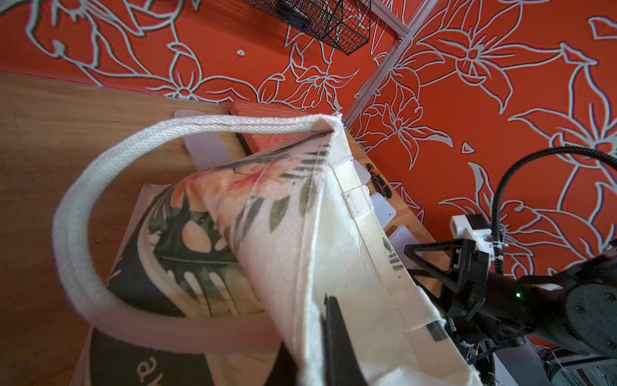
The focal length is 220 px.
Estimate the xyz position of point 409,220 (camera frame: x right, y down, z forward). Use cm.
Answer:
(33.7, 11.0, 74.8)

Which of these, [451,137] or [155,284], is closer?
[155,284]

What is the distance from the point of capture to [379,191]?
74.8 cm

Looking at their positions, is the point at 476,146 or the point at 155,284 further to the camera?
the point at 476,146

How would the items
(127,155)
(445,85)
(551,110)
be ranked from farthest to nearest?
1. (445,85)
2. (551,110)
3. (127,155)

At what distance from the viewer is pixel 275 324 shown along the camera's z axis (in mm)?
75

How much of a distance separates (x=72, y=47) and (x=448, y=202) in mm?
1061

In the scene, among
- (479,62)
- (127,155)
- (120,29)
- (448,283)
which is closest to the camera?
(127,155)

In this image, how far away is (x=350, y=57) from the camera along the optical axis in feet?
2.56

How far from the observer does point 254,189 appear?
0.374 feet

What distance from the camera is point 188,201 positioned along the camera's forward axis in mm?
137

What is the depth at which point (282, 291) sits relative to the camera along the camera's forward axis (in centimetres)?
7.9

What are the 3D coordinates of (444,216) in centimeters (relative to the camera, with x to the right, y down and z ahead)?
(49.2, 10.4, 80.6)

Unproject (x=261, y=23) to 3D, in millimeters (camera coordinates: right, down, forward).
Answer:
(-128, -380, 540)

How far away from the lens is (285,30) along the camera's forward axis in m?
0.58

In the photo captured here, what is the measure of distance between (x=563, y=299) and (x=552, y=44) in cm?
65.3

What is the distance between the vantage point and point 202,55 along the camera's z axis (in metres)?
0.52

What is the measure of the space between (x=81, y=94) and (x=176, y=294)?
19.91 inches

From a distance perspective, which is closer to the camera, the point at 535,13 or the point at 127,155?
the point at 127,155

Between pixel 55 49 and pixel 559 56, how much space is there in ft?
3.70

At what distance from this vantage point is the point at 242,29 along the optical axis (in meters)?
0.53

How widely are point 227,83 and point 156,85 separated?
16.7cm
